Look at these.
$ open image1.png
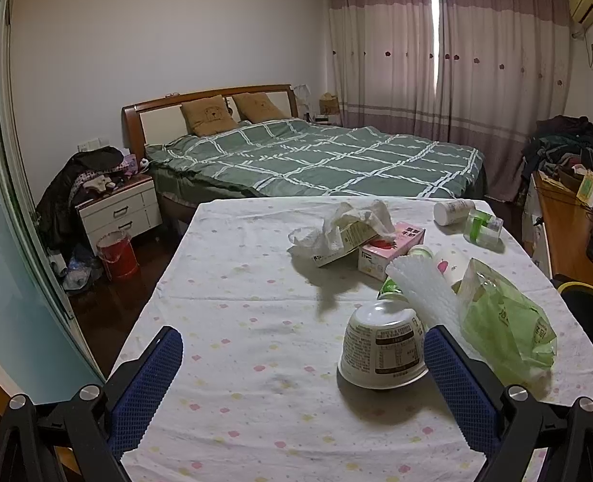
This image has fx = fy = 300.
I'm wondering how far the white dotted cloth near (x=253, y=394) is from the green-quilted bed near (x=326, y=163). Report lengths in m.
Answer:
1.516
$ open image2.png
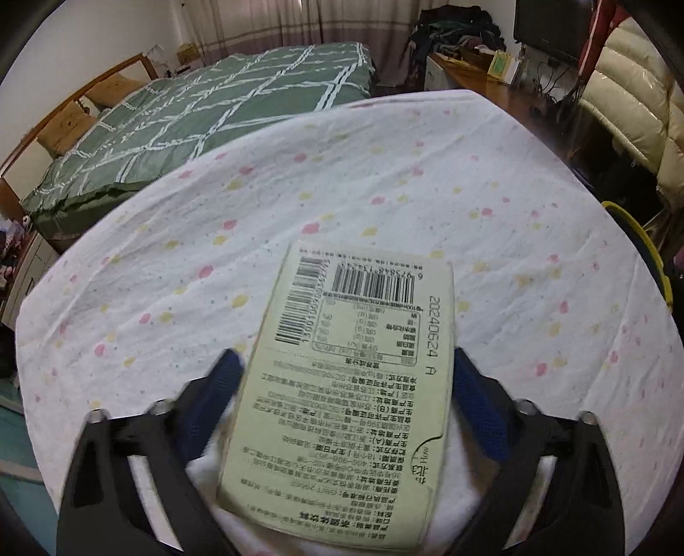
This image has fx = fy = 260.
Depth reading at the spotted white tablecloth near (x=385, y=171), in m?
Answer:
0.185
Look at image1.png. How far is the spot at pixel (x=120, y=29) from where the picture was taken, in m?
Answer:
1.591
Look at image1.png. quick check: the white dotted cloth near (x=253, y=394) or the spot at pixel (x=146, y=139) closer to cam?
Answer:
white dotted cloth near (x=253, y=394)
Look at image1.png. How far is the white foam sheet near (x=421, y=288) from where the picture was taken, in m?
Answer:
0.256
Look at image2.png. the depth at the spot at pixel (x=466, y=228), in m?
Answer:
0.157
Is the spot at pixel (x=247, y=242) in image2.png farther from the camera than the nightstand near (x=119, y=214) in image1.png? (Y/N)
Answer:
N.
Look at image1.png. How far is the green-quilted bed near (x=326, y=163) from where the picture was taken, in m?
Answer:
1.636
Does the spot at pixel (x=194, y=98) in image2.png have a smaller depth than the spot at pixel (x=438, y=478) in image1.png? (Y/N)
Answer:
N.
